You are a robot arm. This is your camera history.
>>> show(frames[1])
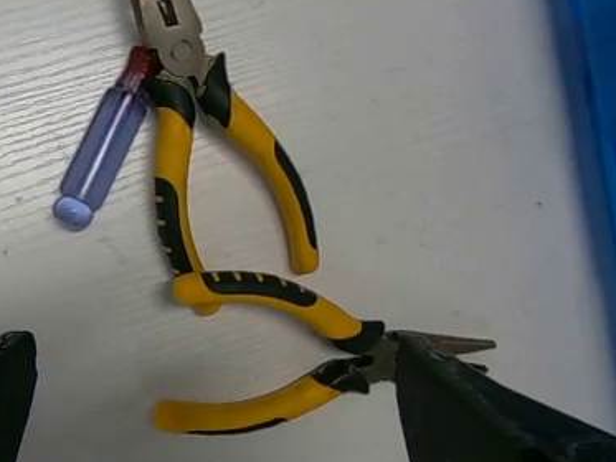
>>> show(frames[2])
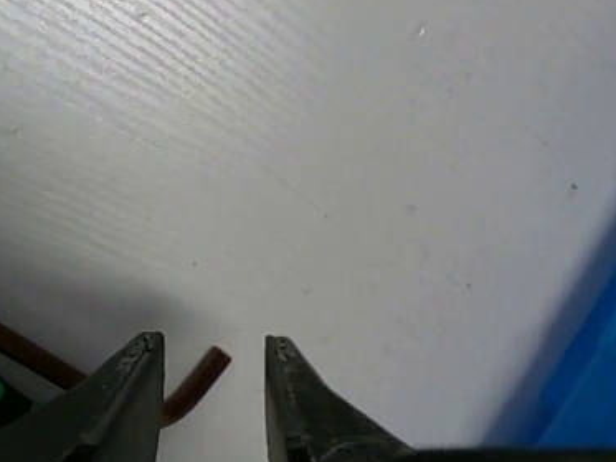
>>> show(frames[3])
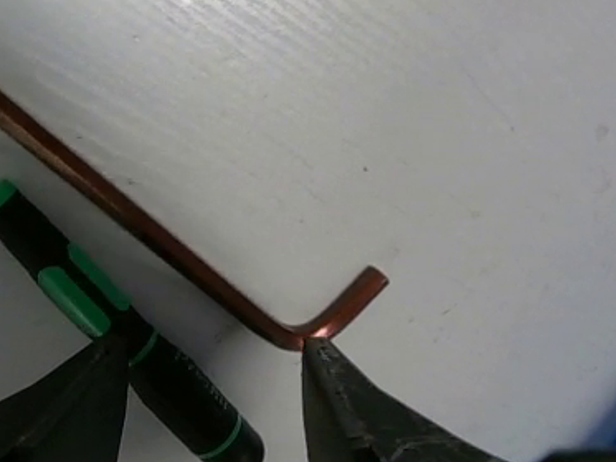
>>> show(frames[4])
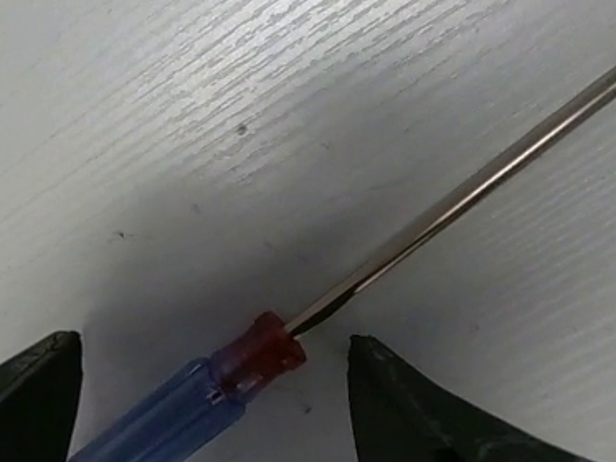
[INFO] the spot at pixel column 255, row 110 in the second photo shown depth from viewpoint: 18.3 cm.
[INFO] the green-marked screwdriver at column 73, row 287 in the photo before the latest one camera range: 13.5 cm.
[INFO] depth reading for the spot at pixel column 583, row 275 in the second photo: 25.9 cm.
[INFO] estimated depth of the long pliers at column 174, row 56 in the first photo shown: 24.1 cm.
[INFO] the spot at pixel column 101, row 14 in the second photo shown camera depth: 15.9 cm.
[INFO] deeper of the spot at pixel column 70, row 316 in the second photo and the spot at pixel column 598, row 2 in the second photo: The spot at pixel column 598, row 2 in the second photo.
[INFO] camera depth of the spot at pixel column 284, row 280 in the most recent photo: 15.0 cm.
